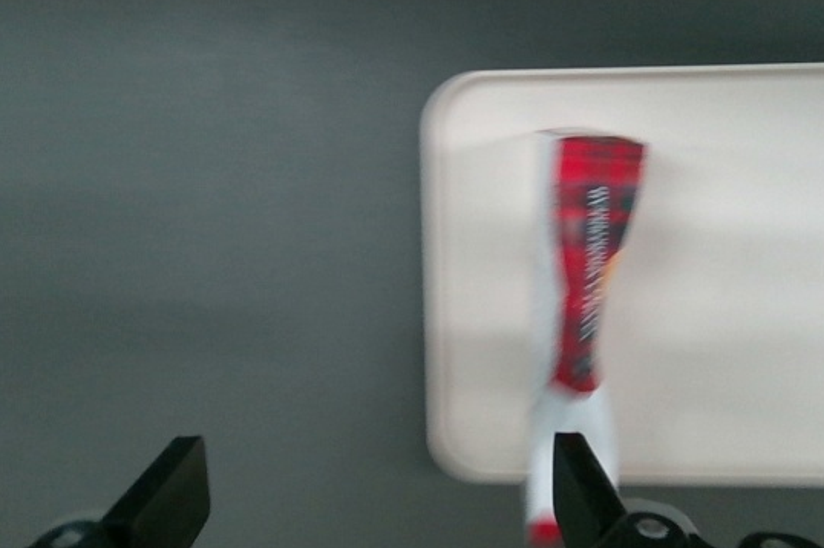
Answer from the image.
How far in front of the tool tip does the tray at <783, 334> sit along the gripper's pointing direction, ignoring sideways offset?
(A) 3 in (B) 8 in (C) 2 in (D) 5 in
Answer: B
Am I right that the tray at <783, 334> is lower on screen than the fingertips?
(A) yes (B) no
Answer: B
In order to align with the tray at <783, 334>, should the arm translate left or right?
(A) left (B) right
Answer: B
